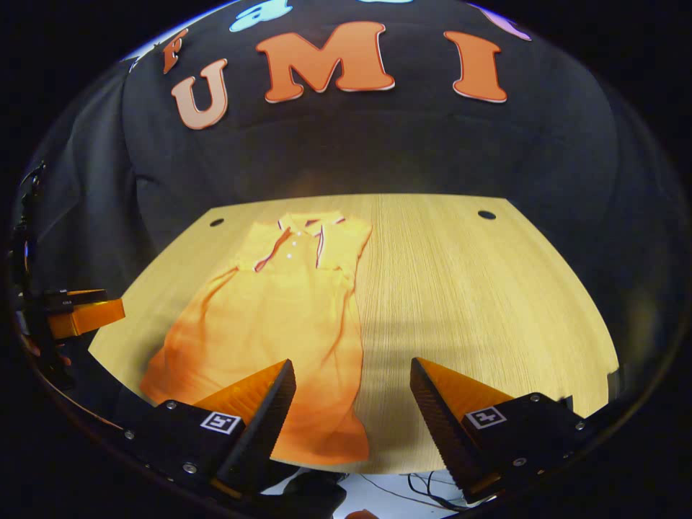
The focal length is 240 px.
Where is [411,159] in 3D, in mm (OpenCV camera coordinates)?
(191, -333, 601)

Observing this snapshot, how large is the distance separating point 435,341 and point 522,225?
458 mm

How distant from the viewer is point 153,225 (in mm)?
737

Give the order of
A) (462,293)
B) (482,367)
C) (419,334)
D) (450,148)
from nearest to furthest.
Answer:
(482,367) → (419,334) → (462,293) → (450,148)

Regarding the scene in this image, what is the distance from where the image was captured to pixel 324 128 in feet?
1.834

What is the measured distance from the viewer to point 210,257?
519 mm

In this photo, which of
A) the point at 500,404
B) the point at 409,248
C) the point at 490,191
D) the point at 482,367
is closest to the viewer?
the point at 500,404

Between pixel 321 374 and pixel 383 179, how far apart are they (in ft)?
2.066

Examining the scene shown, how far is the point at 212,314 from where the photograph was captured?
33.7 cm

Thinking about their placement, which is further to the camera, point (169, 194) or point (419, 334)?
point (169, 194)

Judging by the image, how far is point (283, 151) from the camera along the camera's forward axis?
24.95 inches

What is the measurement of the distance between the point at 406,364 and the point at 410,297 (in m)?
0.125

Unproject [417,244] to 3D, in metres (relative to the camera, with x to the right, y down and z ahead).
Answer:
(0.149, -0.037, 0.462)

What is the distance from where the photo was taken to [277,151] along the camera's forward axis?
2.078ft

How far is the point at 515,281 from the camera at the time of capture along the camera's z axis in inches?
12.74

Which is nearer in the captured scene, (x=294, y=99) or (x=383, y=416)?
(x=383, y=416)

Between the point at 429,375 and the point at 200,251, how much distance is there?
64.4 cm

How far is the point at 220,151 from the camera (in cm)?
64.4

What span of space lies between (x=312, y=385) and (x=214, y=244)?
0.531 meters

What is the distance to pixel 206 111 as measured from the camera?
20.15 inches

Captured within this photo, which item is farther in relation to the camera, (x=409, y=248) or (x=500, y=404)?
(x=409, y=248)

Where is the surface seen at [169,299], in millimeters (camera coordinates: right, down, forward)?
(-393, 97, 394)

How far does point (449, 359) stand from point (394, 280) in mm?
178
